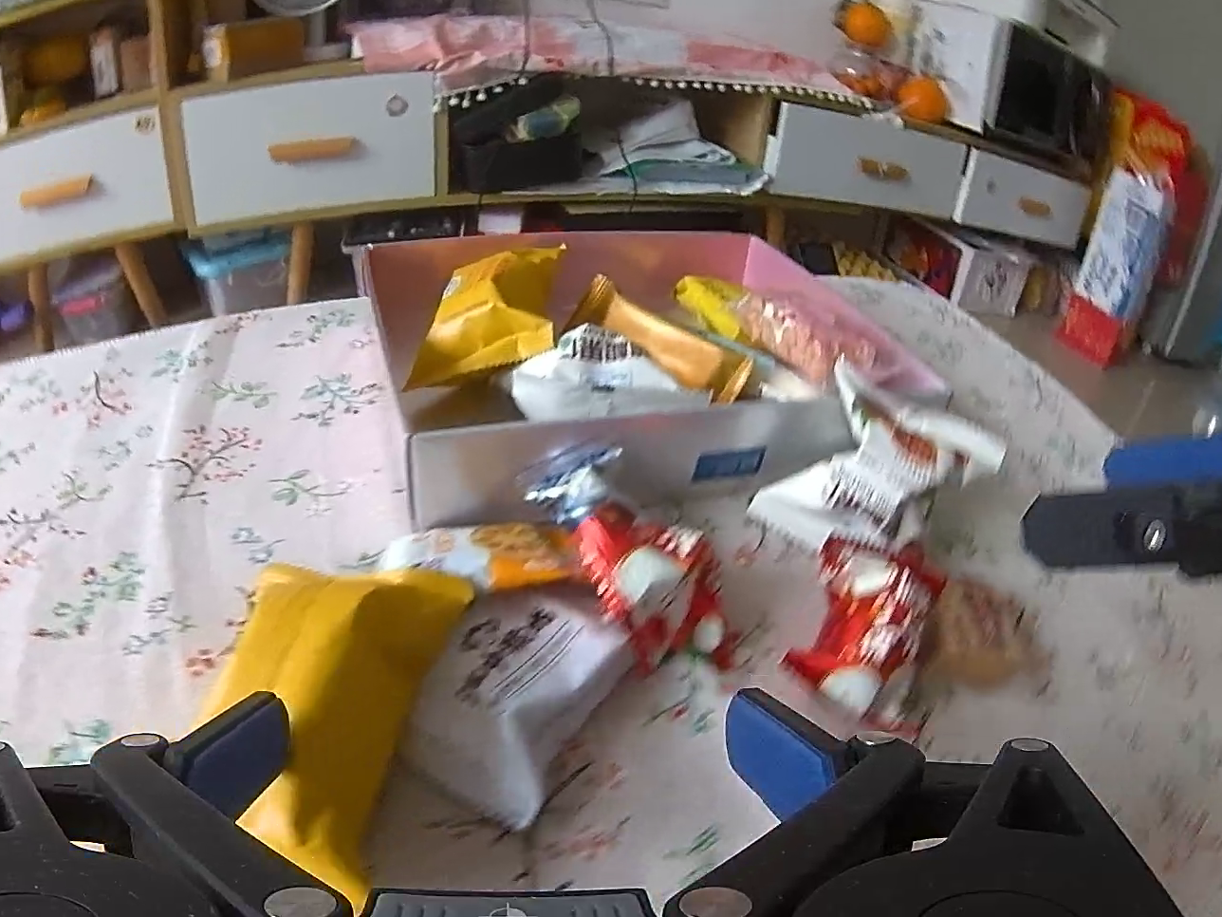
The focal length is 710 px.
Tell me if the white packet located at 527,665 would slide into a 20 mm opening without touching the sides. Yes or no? No
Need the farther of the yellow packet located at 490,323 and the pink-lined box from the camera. yellow packet
